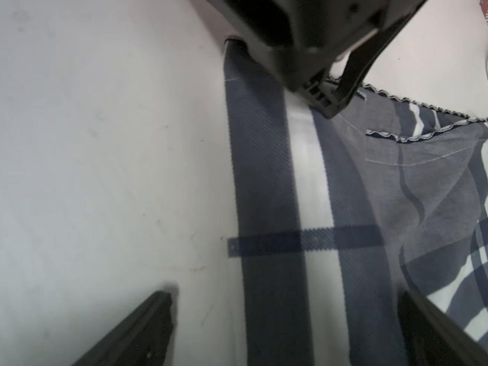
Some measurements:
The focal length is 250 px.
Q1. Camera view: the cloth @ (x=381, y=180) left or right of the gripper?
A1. right

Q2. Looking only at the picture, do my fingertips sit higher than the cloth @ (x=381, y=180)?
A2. no

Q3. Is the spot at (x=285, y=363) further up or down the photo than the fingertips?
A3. down

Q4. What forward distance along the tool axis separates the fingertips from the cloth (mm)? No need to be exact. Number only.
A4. 84

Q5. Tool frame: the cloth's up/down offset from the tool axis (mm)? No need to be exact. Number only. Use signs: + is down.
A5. -2

